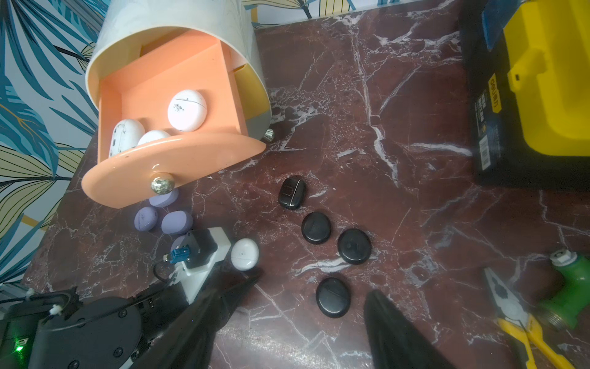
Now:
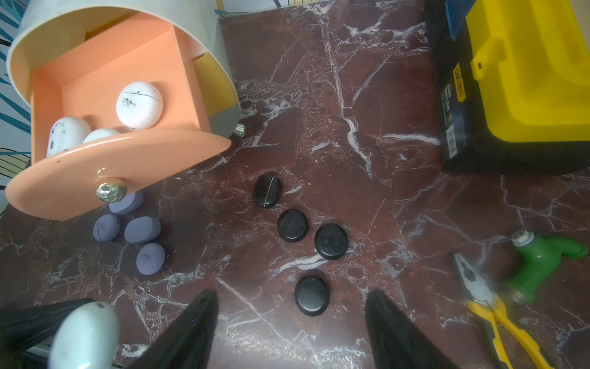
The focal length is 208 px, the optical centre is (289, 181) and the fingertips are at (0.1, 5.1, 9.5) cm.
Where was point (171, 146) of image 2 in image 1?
[216, 147]
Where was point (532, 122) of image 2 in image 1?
[574, 136]
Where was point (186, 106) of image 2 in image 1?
[227, 112]
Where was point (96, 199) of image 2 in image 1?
[149, 191]
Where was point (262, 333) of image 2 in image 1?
[283, 329]
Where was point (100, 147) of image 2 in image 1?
[160, 146]
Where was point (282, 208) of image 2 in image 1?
[306, 211]
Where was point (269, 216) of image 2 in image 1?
[293, 217]
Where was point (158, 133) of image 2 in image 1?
[206, 136]
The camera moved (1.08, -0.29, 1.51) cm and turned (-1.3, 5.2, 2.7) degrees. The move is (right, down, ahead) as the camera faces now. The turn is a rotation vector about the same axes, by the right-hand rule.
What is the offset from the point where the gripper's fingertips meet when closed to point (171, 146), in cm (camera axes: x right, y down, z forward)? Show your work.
In image 1: (216, 147)
Lens distortion: small
Corrected for the turn = (216, 147) rotated by (1.3, -5.2, -2.7) degrees = (192, 145)
Parallax in x = 192 - 171 = 21 px
Pixels from centre = 192 - 289 = -97 px
Depth = (focal length * move right - pixels from centre * move ahead) / parallax = (208 * 1.08 - (-97) * 1.51) / 21 = (224.64 - (-146.47)) / 21 = 371.11 / 21 = 17.7 cm
Right of the camera ~ -10.1 cm
Down from the camera ~ -2.8 cm
From the fingertips = (right, down, depth) - fingertips = (-10.1, -2.8, 17.7) - (0.1, 5.1, 9.5) = (-10.2, -7.9, 8.2) cm
Between the fingers? no
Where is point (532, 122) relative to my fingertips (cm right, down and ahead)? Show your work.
In image 1: (574, 136)
Lens distortion: small
Corrected for the turn = (574, 136) rotated by (1.3, -5.2, -2.7) degrees = (525, 125)
Parallax in x = 525 - 532 = -7 px, too small to triangulate
Estimated depth ~ 16.5 cm
Right of the camera ~ 19.4 cm
Down from the camera ~ -4.4 cm
From the fingertips = (right, down, depth) - fingertips = (19.4, -4.4, 16.5) - (0.1, 5.1, 9.5) = (19.3, -9.5, 7.0) cm
Between the fingers? no
